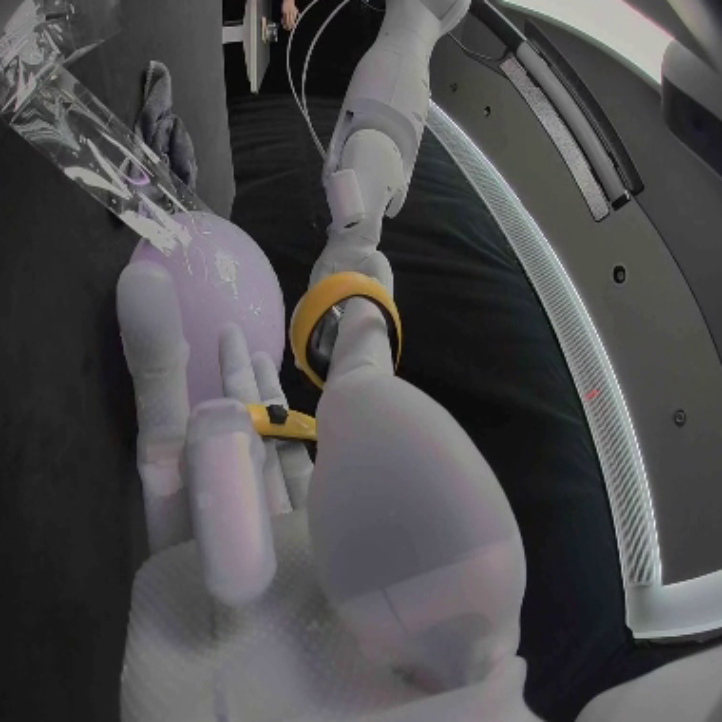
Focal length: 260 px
### How far into the scene is the spot at (x=456, y=173), counting from the camera, in feet?
6

### Depth estimate for the spot at (x=496, y=396), please. Give it in feet.
3

### Tell me the distance between the spot at (x=456, y=173) and the spot at (x=527, y=266). Give it in feet.
3

### Need depth of the spot at (x=523, y=223) from the camera. Give it in feet.
5

### How far from the spot at (x=192, y=325) is the spot at (x=523, y=223), in feet?
6

### Where along the depth axis is the spot at (x=527, y=266), counting from the camera, in feet?
5

